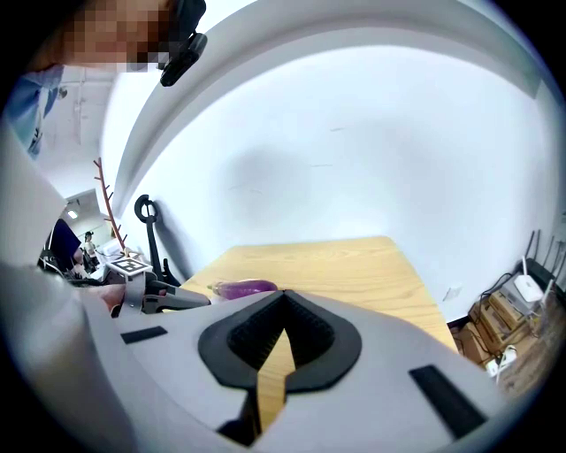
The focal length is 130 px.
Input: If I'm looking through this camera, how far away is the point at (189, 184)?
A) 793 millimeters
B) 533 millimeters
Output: B
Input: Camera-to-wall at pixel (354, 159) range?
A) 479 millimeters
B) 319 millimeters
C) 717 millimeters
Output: B
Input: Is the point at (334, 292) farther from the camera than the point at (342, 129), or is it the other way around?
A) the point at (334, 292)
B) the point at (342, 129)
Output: B
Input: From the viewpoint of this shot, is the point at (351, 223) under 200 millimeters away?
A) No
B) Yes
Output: A
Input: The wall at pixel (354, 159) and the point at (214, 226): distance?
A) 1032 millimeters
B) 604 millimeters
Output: B
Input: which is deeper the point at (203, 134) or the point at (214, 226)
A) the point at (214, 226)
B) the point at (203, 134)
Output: A
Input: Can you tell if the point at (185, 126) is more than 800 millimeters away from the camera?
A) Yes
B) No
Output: B
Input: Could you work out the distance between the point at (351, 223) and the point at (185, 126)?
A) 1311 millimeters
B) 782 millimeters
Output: B
